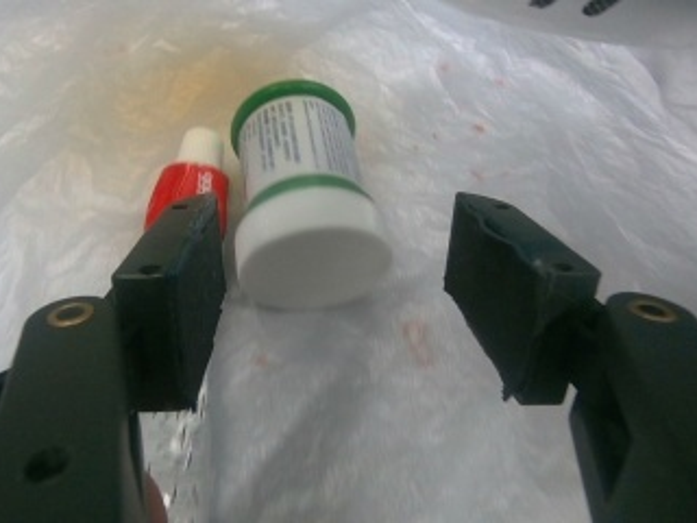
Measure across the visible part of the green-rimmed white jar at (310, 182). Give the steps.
Physical size ≈ 6.6 cm
Endpoints: (307, 80), (315, 307)
Apparent size = sqrt((315 - 307)^2 + (307 - 80)^2) = 227 px
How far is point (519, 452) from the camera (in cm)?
12.4
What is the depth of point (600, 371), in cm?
7.3
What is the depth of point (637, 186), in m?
0.186
